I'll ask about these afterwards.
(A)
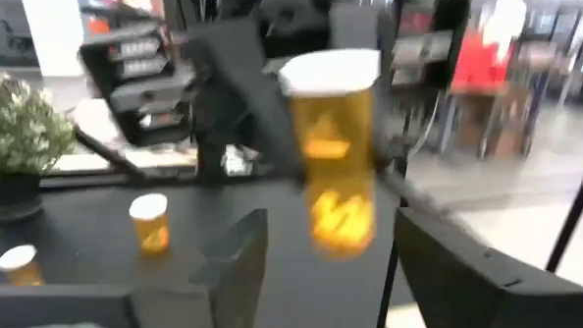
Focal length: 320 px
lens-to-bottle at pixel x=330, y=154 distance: 0.09 metres
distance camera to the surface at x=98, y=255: 0.44 metres
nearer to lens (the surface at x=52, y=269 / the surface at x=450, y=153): The surface at x=52, y=269
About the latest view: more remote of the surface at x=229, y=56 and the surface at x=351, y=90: The surface at x=229, y=56
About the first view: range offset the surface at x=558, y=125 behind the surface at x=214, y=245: 4.44 metres
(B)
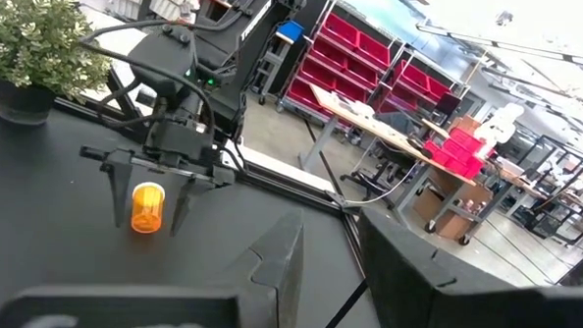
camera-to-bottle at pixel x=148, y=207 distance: 0.45 metres
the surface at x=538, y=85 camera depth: 4.79 metres
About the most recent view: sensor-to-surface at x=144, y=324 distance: 0.04 metres
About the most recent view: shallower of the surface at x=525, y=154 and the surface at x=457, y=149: The surface at x=457, y=149
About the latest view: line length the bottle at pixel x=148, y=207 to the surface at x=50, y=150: 0.21 metres
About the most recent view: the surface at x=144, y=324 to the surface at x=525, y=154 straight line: 6.15 metres
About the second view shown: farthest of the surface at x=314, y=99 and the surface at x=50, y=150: The surface at x=314, y=99
